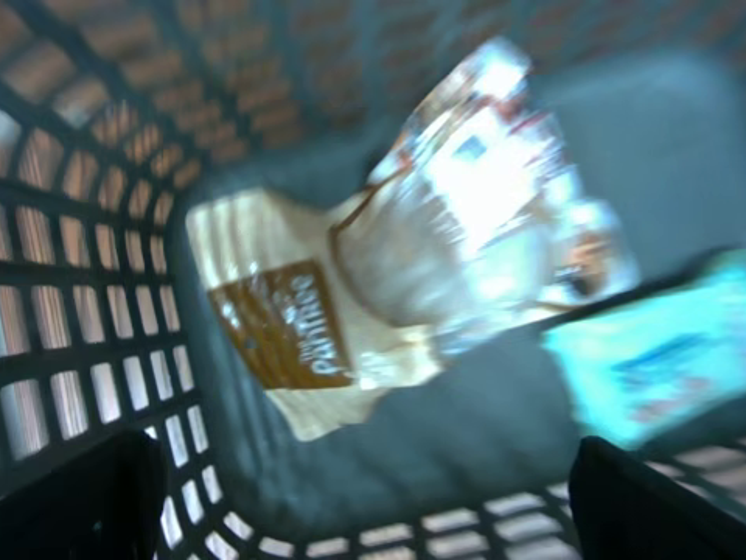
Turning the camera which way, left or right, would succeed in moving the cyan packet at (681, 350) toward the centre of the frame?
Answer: right
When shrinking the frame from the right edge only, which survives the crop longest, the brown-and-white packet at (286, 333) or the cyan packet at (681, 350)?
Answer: the brown-and-white packet
